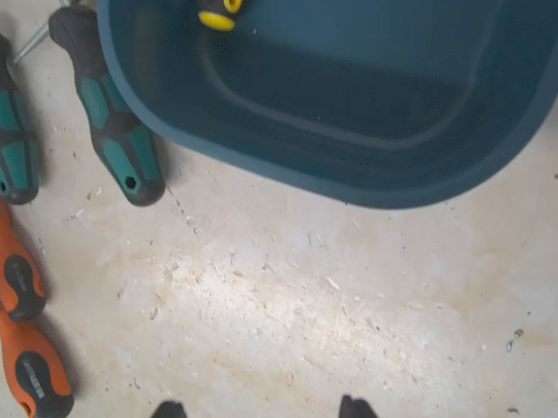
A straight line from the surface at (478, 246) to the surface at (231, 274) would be 12.8 centimetres long.
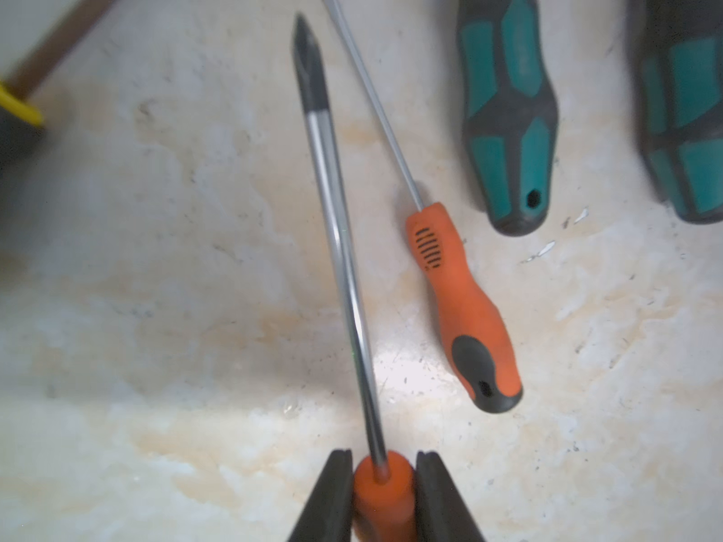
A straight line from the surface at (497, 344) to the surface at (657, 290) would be 11.1 centimetres long.
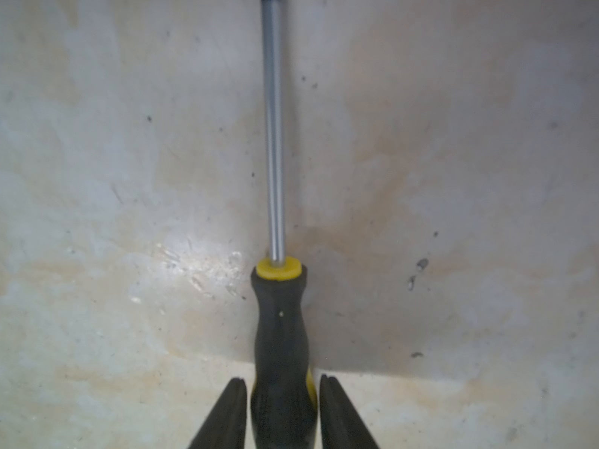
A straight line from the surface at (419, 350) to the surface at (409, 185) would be 6.0 centimetres long.
